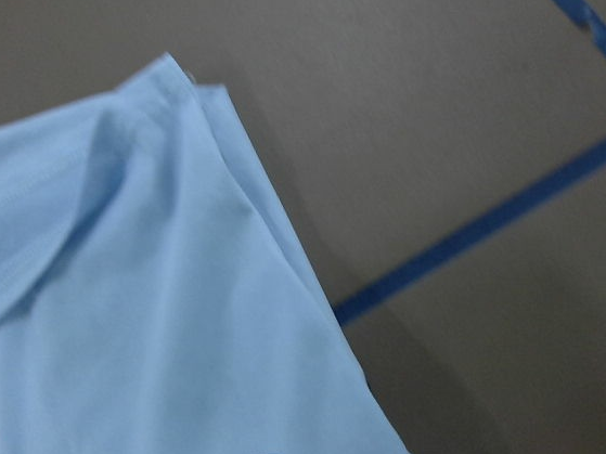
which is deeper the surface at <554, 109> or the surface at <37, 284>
The surface at <37, 284>, it's more distant.
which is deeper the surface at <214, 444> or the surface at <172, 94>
The surface at <172, 94>, it's more distant.
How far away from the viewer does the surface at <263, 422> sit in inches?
Around 8.7 inches.
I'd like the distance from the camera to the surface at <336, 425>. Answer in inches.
Approximately 8.3 inches.
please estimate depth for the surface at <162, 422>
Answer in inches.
Close to 9.3 inches.
